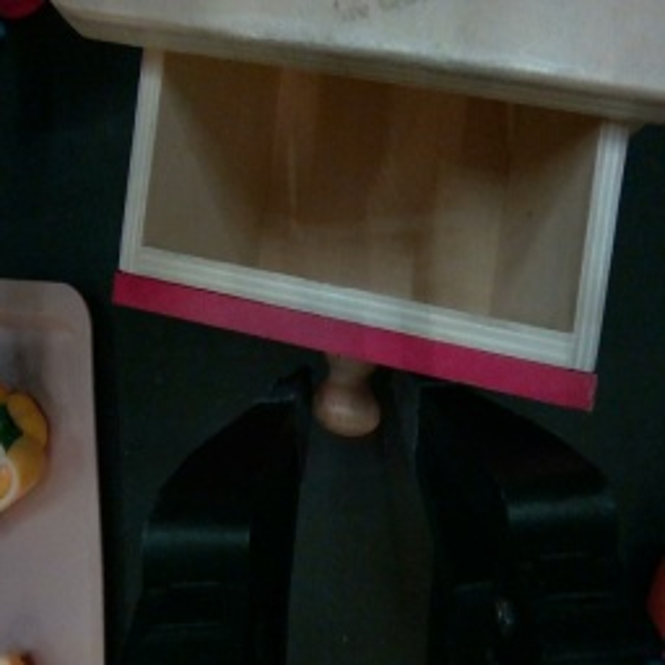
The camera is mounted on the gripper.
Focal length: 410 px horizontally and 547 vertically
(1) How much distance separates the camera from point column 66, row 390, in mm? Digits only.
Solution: 206
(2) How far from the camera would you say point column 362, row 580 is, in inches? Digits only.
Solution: 7.2
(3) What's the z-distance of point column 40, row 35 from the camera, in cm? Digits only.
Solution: 21.5
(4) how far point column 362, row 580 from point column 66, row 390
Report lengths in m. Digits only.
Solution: 0.163
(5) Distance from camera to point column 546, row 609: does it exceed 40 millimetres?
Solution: yes
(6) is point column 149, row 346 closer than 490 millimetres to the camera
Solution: yes
